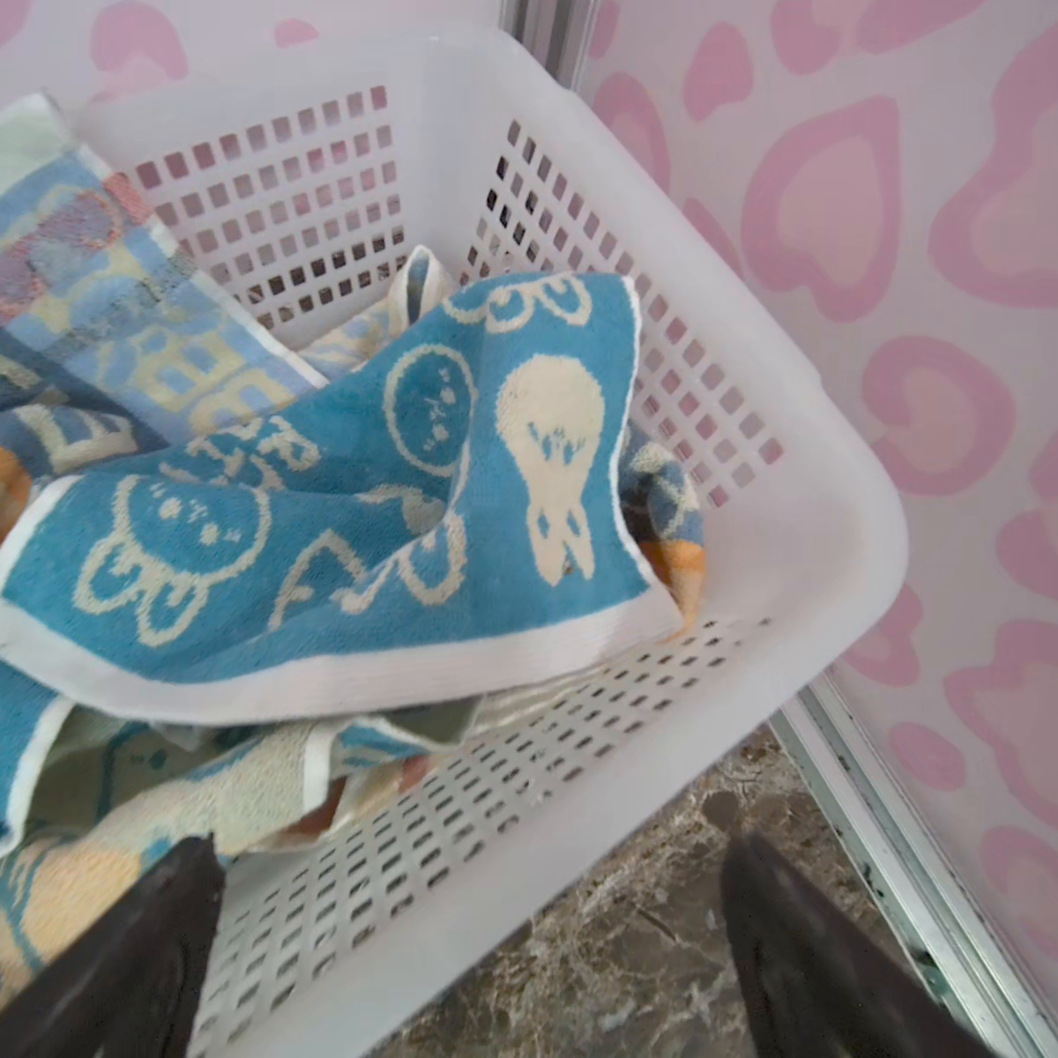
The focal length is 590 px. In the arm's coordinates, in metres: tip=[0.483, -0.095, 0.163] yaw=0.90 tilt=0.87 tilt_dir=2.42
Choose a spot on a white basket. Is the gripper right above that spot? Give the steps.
White basket: at (393, 145)
Spot straight below the gripper: (447, 844)
Error right in the image: about -0.026 m
Error up in the image: about 0.249 m
Image right, in the arm's axes = (cos(yaw), sin(yaw)) = (cos(0.90), sin(0.90)) = (0.622, 0.783)
Image up, in the arm's axes = (-sin(yaw), cos(yaw)) = (-0.783, 0.622)
Move = error right * image right + error up * image up = -0.026 * (0.622, 0.783) + 0.249 * (-0.783, 0.622) = (-0.211, 0.135) m
New position = tip + move = (0.483, -0.095) + (-0.211, 0.135) = (0.272, 0.040) m
Distance to move = sqrt((-0.211)^2 + 0.135^2) = 0.250 m
Lined up (within 0.02 m)? 0.250 >= 0.02, so no
